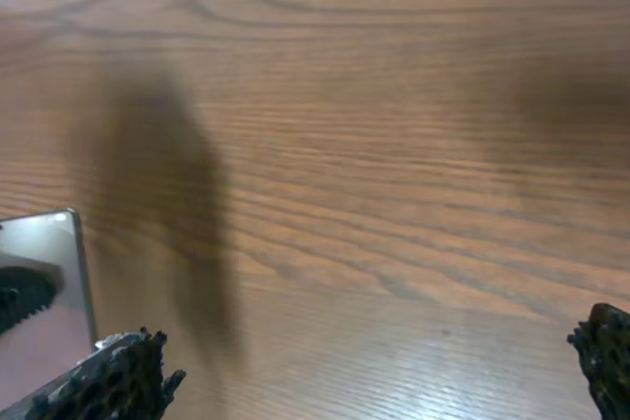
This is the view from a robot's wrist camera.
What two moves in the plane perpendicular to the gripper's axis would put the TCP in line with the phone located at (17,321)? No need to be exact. 18 centimetres to the left, 8 centimetres down
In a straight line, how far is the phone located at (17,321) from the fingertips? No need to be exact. 22 centimetres
